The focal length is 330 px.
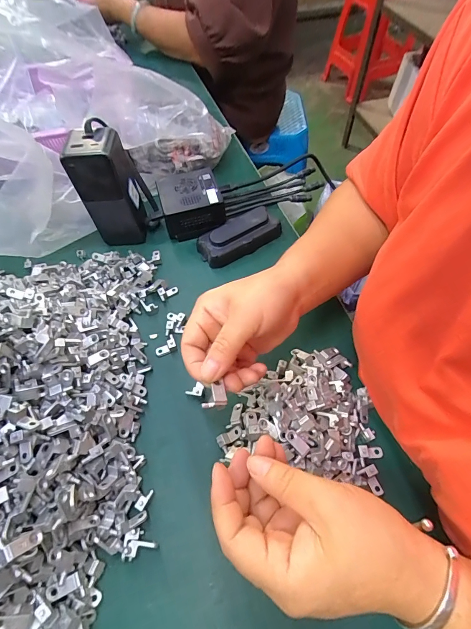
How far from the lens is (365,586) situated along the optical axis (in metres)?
0.159

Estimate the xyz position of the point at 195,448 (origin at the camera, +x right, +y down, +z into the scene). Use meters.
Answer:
(-0.037, 0.124, 0.304)

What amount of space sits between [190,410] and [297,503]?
0.159m

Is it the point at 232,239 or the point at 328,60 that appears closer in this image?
the point at 232,239

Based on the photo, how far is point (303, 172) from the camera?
19.37 inches

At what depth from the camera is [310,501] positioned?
0.584 feet

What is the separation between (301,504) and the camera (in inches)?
7.10

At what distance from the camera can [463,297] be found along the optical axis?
193mm

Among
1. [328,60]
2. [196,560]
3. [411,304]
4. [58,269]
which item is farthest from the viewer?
[328,60]

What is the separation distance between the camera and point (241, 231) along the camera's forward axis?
40.8 cm

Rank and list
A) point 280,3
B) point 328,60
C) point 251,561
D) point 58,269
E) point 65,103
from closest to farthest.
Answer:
1. point 251,561
2. point 58,269
3. point 65,103
4. point 280,3
5. point 328,60

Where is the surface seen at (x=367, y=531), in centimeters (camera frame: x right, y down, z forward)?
(6.6, 10.9, 16.5)

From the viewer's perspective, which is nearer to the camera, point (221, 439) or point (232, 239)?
point (221, 439)

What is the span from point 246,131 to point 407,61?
0.797 meters

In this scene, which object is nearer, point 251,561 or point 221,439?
point 251,561

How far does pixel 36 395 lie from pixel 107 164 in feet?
0.770

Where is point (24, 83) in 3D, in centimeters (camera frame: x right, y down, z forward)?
(-31.9, -34.9, 49.8)

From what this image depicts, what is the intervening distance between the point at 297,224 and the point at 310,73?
5.033ft

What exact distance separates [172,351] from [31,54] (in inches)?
23.78

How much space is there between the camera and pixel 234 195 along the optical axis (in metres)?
0.459

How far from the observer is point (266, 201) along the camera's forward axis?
1.517ft

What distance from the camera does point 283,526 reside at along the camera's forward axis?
19.9cm

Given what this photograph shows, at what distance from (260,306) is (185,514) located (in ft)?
0.612
